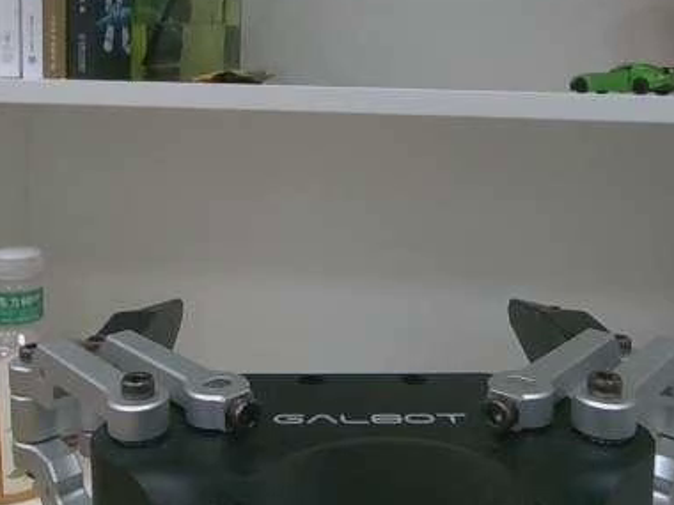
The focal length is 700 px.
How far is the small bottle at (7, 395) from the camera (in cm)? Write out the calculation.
Physical span ≈ 20.7 cm
Edge pixels: (1, 504), (16, 247)
Span in the image = √((16 − 1)² + (504 − 247)²) = 257 px
Distance = focal length × physical span / span in the image = 700 × 20.7 / 257 = 56.4 cm
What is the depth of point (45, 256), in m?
0.781
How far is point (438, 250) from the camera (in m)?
0.732
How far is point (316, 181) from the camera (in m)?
0.740
